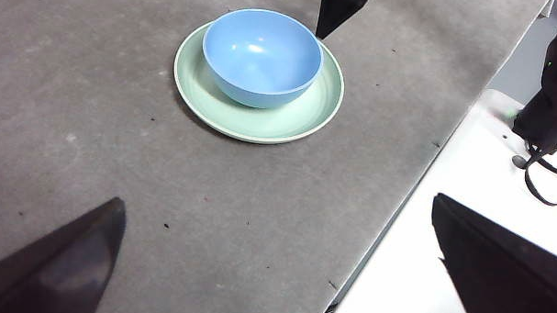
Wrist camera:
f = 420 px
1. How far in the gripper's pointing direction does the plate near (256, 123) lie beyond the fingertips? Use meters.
0.323m
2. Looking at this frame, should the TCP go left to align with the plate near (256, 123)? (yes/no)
yes
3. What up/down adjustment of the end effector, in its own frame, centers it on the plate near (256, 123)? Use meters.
down 0.109m
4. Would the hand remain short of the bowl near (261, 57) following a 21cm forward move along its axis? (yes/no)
yes
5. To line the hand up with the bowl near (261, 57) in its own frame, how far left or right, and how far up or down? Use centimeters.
left 2.4cm, down 5.4cm
